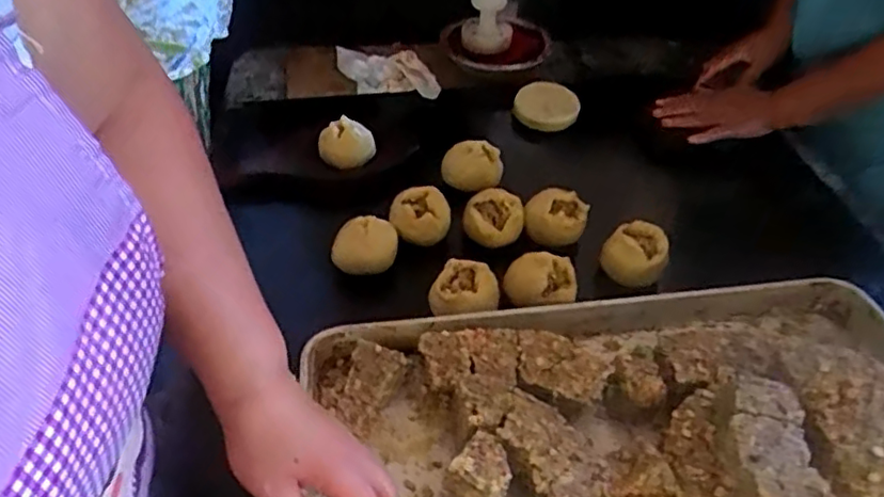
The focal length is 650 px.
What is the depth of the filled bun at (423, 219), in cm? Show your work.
Opposite edges: (388, 216), (451, 216)
Physical size ≈ 7.8 cm
Size in the image = 451 - 388 = 63 px
Depth = focal length × physical size / size in the image = 650 × 7.8 / 63 = 80.5 cm
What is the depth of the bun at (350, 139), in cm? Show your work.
Opposite edges: (317, 143), (375, 143)
Physical size ≈ 7.9 cm
Size in the image = 375 - 317 = 58 px
Depth = focal length × physical size / size in the image = 650 × 7.9 / 58 = 88.5 cm
